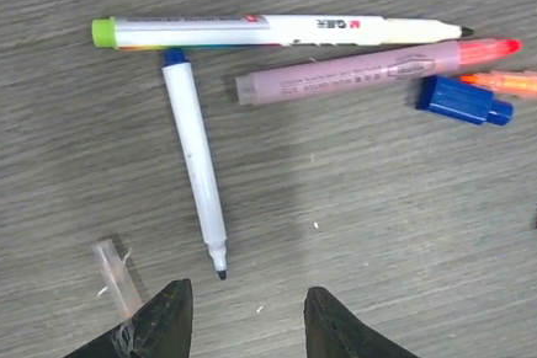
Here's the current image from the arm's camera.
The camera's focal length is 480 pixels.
**Question:** If each half of the frame held a separate inventory, which half's inventory, left or right, would contain the little blue cap at 445,96?
**Answer:** right

**Question:** If the little blue cap at 445,96 switched sides relative to the gripper, would it end up on the camera's left?
**Answer:** yes

